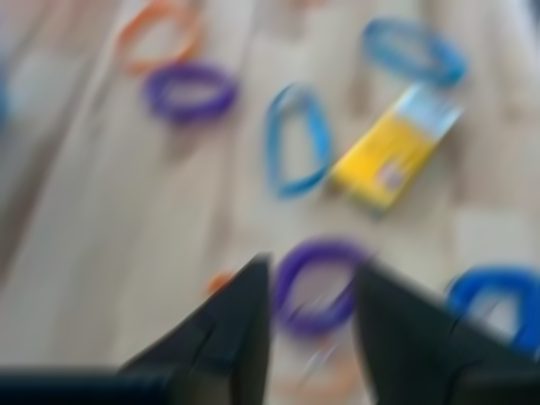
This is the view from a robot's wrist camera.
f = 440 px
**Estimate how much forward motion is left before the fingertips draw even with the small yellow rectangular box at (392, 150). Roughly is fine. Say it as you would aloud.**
Fifteen centimetres

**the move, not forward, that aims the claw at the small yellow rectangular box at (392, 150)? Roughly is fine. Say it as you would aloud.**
Six centimetres to the right / zero centimetres up

